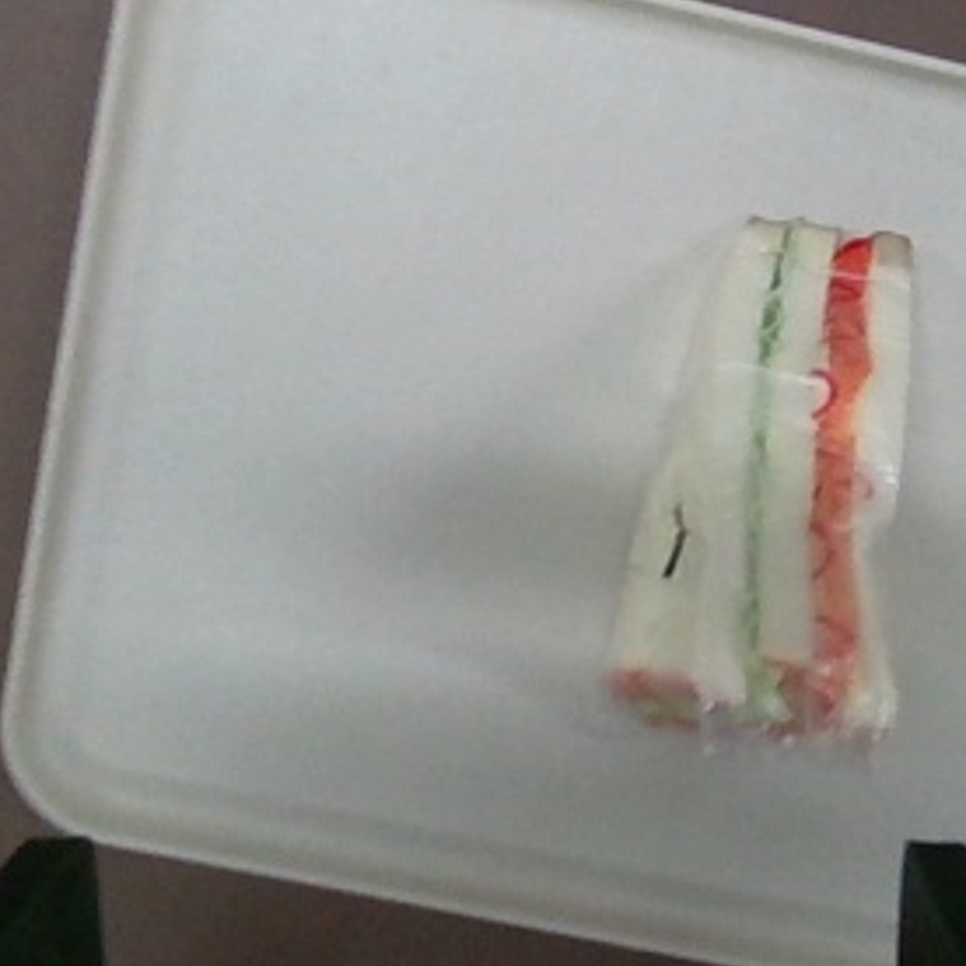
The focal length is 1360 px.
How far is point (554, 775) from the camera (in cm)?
39.6
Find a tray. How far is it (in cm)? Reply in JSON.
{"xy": [362, 267], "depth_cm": 37.3}
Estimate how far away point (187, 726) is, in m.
0.391
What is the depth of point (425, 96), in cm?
36.6
